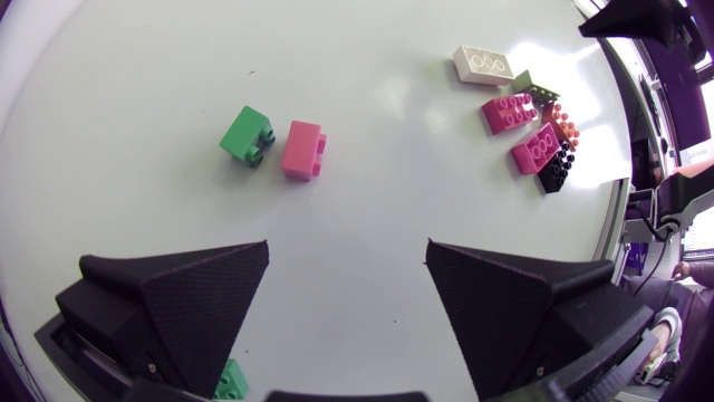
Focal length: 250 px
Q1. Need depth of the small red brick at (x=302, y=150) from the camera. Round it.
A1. Relative to the camera, the small red brick at (x=302, y=150) sits at a depth of 15cm.

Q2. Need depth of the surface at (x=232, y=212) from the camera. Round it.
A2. Relative to the camera, the surface at (x=232, y=212) sits at a depth of 17cm.

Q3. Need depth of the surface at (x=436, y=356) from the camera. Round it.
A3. Relative to the camera, the surface at (x=436, y=356) sits at a depth of 17cm.

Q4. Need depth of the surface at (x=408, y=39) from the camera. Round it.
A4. Relative to the camera, the surface at (x=408, y=39) sits at a depth of 21cm.

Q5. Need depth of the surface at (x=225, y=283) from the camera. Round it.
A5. Relative to the camera, the surface at (x=225, y=283) sits at a depth of 7cm.

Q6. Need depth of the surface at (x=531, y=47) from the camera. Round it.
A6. Relative to the camera, the surface at (x=531, y=47) sits at a depth of 25cm.

